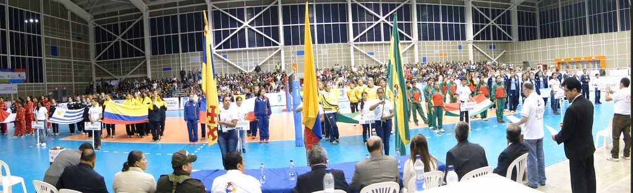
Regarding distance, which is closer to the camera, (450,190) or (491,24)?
(450,190)

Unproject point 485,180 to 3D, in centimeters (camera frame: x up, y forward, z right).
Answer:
(-43, 221, 87)

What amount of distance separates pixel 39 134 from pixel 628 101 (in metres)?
18.1

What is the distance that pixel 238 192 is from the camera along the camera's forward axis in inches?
164

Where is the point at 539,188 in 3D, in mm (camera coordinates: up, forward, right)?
(-1401, 6559, 3390)

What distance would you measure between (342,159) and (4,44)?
105ft

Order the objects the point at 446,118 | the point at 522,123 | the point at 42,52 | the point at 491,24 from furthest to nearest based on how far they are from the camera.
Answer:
the point at 491,24
the point at 42,52
the point at 446,118
the point at 522,123

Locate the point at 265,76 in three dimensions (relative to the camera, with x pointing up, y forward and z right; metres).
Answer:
(1.61, 34.03, -4.03)

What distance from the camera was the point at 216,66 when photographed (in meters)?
37.2

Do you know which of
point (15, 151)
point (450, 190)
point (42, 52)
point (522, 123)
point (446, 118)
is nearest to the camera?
point (450, 190)

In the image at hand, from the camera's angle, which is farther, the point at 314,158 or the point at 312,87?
the point at 312,87

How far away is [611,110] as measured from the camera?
17.0 m

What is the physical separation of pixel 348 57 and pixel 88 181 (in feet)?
109

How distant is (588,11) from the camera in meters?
39.8

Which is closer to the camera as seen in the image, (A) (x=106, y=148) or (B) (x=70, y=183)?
(B) (x=70, y=183)

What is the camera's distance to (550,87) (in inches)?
672

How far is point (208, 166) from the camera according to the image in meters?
9.84

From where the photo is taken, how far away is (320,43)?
121 feet

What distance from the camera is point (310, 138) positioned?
7.09 meters

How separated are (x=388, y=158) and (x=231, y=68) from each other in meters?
33.4

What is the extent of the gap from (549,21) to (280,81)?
29318 mm

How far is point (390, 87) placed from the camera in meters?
7.73

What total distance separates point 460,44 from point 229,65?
21.2m
